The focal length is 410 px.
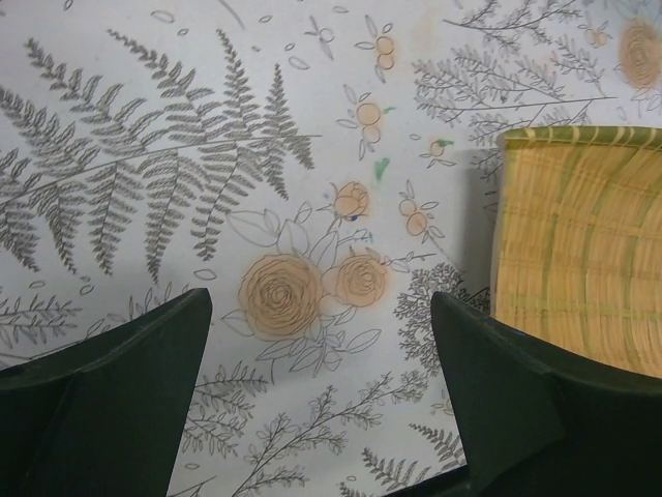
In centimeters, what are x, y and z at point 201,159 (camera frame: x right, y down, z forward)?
(-5.2, -4.0, 17.4)

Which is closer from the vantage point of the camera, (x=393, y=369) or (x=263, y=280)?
(x=263, y=280)

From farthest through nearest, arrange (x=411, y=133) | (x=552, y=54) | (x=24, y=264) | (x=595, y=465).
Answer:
(x=552, y=54) > (x=411, y=133) > (x=24, y=264) > (x=595, y=465)

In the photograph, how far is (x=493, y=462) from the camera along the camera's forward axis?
0.302ft

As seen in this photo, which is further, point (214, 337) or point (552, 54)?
point (552, 54)

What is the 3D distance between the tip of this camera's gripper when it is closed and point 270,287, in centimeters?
4.3

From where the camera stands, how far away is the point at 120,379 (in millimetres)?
87

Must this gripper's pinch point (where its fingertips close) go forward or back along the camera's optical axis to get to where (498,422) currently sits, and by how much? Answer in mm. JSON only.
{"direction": "back", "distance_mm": 60}

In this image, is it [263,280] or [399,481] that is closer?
[263,280]

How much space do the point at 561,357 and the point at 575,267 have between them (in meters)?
0.18

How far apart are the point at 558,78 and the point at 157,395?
0.897 ft

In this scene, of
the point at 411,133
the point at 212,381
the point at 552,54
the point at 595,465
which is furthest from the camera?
the point at 552,54

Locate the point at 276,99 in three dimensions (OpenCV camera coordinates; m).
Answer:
(-0.021, -0.069, 0.185)

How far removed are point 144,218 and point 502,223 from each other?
16.6 cm

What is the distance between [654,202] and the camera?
0.848ft

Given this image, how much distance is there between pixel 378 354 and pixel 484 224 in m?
0.10

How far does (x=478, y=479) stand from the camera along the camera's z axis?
10.2 cm

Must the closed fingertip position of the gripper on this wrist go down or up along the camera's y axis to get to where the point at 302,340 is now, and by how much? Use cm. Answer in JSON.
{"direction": "down", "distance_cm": 2.4}

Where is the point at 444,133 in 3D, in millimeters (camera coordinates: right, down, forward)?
(65, -64, 217)

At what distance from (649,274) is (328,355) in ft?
0.75

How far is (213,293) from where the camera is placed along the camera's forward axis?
17.8cm

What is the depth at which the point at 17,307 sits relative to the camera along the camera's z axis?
0.15 metres

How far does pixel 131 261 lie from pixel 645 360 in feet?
1.00

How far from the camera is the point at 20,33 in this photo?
0.15 metres

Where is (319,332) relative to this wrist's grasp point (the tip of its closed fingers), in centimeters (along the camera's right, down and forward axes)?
(0.0, 2.1, 4.6)

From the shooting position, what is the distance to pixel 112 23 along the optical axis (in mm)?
160

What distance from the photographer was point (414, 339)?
214 mm
